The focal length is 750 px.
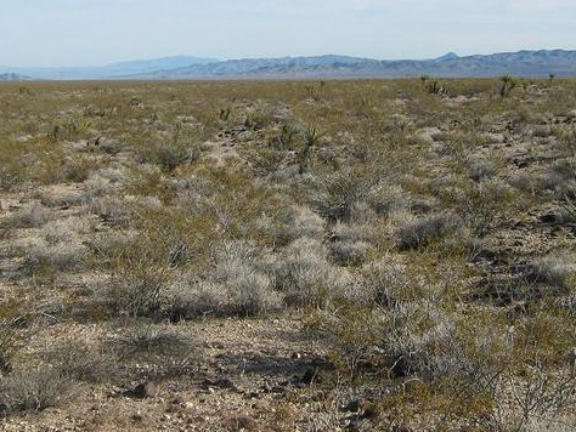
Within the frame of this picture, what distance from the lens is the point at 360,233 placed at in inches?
454

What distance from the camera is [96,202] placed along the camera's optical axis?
14.1m

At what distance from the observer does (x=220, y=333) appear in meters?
8.08

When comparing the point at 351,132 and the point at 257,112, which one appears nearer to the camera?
the point at 351,132

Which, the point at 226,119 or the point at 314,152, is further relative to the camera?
the point at 226,119

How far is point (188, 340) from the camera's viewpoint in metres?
7.74

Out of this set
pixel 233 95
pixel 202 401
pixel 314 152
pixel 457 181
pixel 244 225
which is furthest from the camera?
pixel 233 95

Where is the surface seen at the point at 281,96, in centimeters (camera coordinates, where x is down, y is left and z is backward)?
(-705, 39, -4375)

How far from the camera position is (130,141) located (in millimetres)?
22676

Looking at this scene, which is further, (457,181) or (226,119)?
(226,119)

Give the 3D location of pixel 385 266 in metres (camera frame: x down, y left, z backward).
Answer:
(0.59, -1.16, -8.96)

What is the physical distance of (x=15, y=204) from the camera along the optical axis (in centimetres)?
1498

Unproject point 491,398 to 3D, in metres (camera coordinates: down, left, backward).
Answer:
(1.21, -1.35, -5.06)

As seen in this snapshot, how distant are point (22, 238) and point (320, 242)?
4.76 m

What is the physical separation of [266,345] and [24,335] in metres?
2.34

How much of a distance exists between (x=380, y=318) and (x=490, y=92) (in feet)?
113

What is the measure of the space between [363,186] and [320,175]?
218cm

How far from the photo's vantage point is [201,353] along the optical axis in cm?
746

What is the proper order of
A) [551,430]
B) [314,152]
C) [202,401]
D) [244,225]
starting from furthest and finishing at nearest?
[314,152], [244,225], [202,401], [551,430]

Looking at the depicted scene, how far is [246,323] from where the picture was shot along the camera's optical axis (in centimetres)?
836

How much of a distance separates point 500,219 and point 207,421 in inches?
314

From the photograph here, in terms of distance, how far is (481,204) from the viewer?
1235 centimetres

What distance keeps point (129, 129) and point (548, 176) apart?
16.3 meters
